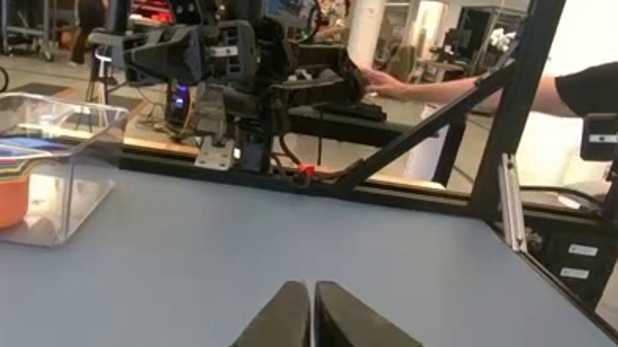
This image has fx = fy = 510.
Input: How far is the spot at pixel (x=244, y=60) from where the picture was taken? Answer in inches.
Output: 21.7 inches
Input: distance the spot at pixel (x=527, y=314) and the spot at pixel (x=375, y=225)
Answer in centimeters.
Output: 22.7 centimeters
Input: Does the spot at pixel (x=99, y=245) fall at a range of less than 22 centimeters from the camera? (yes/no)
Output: no
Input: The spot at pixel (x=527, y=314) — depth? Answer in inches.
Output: 20.4 inches
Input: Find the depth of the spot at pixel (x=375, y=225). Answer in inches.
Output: 27.1 inches
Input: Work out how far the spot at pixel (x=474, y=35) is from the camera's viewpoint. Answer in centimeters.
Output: 491.9 centimeters
